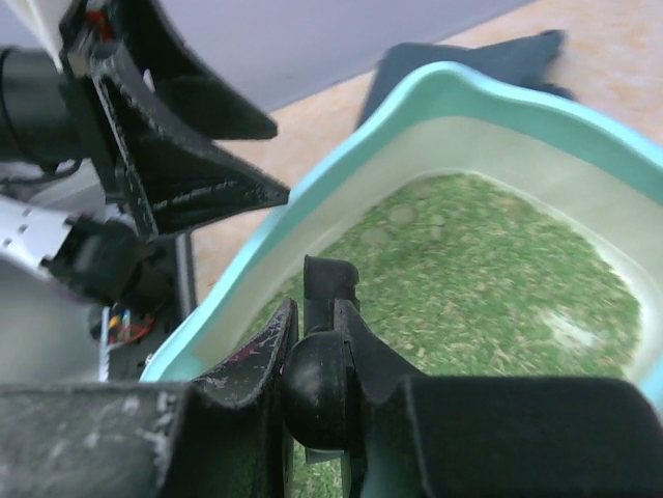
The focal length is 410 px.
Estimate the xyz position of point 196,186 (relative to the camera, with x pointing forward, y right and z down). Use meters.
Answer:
(0.219, -0.073, -0.036)

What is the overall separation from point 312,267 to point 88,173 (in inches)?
24.60

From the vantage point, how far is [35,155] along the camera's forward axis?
0.677 feet

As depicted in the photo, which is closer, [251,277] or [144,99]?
[144,99]

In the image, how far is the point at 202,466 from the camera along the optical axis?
0.121ft

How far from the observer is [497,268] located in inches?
15.73

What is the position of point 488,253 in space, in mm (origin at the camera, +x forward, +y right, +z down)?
(409, 159, 1)

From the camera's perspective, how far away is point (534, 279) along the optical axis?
1.273 ft

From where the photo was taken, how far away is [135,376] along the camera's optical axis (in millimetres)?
480

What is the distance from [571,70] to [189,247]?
0.55 metres

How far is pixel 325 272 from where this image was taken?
198 millimetres

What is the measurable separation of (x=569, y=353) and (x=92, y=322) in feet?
1.85

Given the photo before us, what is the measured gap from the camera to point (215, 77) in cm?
26.0

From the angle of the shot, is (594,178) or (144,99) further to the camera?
(594,178)

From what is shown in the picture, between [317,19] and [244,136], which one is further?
[317,19]

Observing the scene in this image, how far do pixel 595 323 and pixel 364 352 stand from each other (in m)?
0.36

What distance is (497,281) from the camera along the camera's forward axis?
394mm

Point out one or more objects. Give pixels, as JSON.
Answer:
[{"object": "handle", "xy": [328, 300]}]
